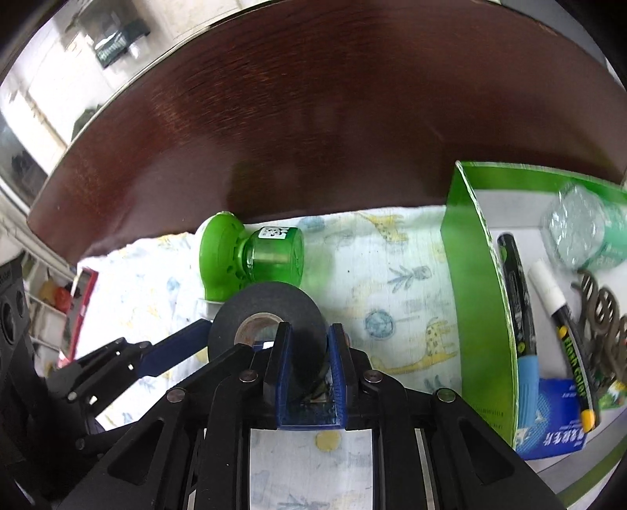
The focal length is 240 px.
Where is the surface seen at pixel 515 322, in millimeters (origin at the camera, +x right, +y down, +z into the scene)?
(126, 33, 108)

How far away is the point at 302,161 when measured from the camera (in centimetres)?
14.0

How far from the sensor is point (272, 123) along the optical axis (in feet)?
0.38

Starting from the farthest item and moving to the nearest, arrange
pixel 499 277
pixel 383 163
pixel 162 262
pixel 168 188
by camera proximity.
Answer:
1. pixel 162 262
2. pixel 168 188
3. pixel 383 163
4. pixel 499 277

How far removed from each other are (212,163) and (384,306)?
0.498ft

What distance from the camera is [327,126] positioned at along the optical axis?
0.12 m

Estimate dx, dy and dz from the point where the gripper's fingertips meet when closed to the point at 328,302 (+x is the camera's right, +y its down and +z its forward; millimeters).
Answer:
(10, -13, 41)

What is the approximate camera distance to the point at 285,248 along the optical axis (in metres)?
0.15

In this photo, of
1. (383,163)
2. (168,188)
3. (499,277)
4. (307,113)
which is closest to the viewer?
(499,277)

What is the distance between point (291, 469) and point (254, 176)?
0.20 meters

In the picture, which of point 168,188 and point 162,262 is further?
point 162,262

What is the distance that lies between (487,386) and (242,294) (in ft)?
0.47

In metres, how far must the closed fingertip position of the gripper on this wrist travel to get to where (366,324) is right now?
0.04

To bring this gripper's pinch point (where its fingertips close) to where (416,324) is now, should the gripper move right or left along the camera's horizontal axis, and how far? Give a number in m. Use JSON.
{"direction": "right", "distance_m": 0.068}

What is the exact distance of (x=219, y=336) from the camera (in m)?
0.13

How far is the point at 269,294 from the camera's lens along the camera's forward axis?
0.449 feet

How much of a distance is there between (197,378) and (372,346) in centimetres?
11.0

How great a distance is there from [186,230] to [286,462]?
0.21m

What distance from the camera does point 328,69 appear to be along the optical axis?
0.09 meters

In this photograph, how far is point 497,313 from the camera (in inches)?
3.17

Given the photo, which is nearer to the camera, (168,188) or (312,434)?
(312,434)

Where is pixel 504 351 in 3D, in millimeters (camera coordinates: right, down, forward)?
(78, 33, 71)

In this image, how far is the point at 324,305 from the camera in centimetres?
16.9

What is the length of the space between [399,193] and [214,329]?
153 mm

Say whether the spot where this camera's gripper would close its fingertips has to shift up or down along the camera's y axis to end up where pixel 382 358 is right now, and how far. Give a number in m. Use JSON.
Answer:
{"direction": "down", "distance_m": 0.021}

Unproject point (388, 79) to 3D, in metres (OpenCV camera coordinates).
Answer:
(0.038, -0.093, 0.088)

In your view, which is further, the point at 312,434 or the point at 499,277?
the point at 312,434
